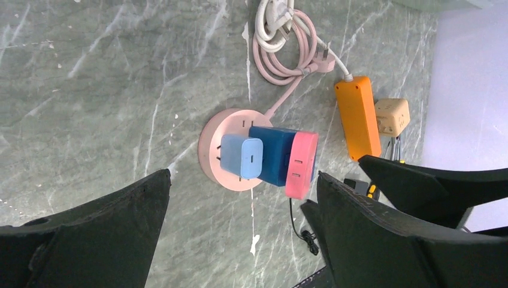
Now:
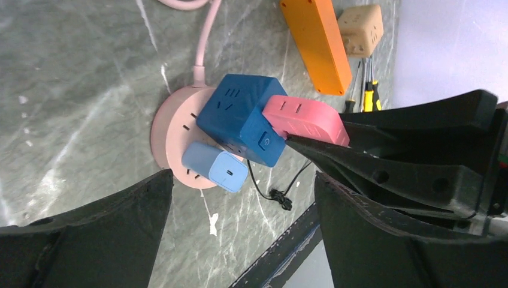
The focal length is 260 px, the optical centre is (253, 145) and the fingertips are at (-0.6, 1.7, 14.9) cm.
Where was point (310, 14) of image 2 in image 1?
[355, 96]
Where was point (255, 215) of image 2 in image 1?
[286, 249]
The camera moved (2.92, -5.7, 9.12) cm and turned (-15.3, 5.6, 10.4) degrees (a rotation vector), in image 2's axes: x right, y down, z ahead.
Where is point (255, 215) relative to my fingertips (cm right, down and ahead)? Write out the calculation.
Match in image 1: (286, 249)
Lens distortion: small
With the camera's turn undone = (286, 249) rotated by (15.3, -5.6, -10.4) degrees = (270, 170)
Shift in y = 170 - 215 = -45 px
Pixels from centre = 170 - 145 = 25 px
Depth = (focal length * move down - pixels from centre * move ahead) / shift = (260 * (-5.7) - 25 * 9.12) / (-45) = (-1482 - 228) / (-45) = -1710 / (-45) = 38.0 cm
Right of the camera = (x - centre x) * depth / focal length = (255 - 253) * 38.0 / 260 = 0.3 cm
Down from the camera = (y - centre y) * depth / focal length = (215 - 145) * 38.0 / 260 = 10.2 cm
From the fingertips = (right, down, depth) - fingertips = (0.3, 10.2, 38.0) - (-0.6, 1.7, 14.9) = (0.9, 8.5, 23.1) cm
Is that point where the fingertips would close? no
